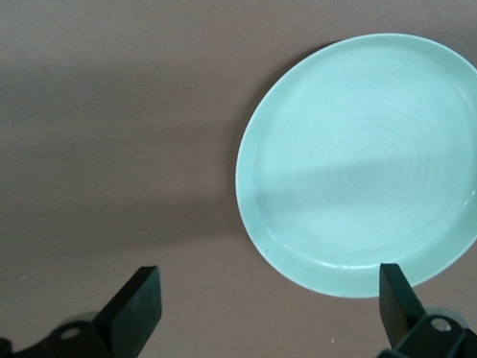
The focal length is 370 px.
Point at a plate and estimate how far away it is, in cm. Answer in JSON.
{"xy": [371, 163], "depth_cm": 25.8}
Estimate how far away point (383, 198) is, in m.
0.267
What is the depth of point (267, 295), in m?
0.279
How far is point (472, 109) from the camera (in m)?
0.253
